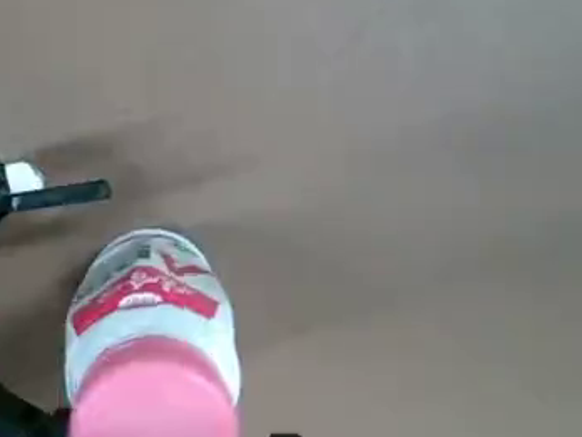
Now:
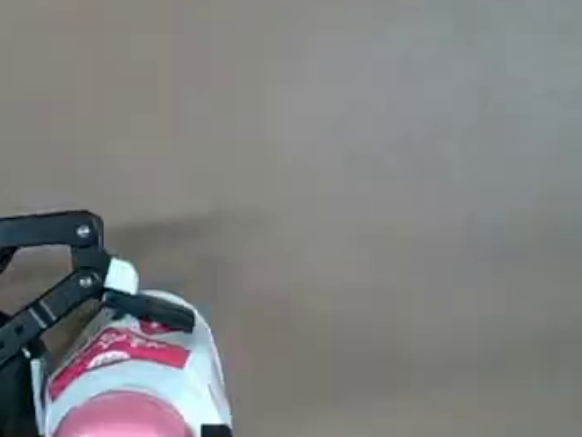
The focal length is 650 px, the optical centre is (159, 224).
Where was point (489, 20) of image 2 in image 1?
out of view
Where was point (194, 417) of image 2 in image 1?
moved
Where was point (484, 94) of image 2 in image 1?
out of view
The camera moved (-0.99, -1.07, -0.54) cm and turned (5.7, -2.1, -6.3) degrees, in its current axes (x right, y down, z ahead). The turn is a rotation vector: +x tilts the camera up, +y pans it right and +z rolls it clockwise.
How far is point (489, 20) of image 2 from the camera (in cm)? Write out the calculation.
In image 1: out of view, so can't triangulate
Estimated depth ≈ 34.8 cm
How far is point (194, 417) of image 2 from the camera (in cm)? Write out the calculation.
In image 1: it moved, so can't triangulate
Estimated depth ≈ 16.0 cm
